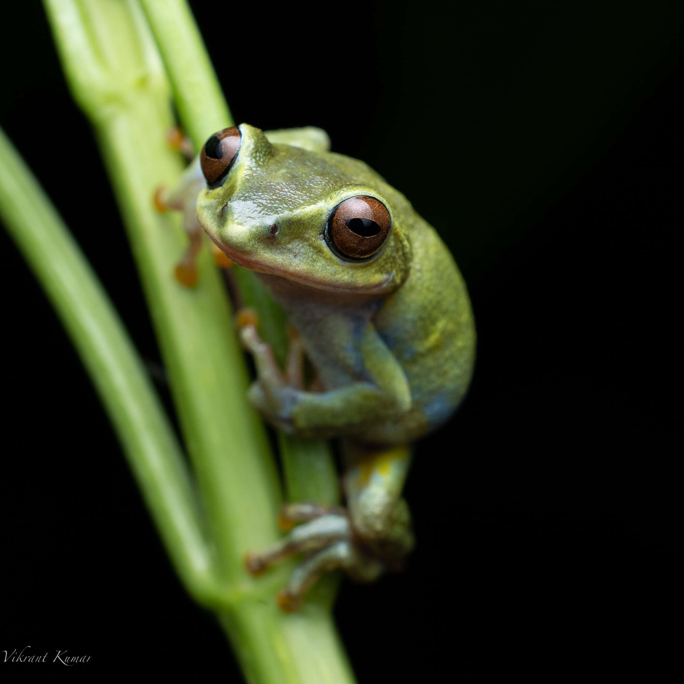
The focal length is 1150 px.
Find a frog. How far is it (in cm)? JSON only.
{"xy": [340, 329], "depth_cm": 9.5}
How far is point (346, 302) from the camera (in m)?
0.093
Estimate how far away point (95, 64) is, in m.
0.094
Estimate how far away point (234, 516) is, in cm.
9.4
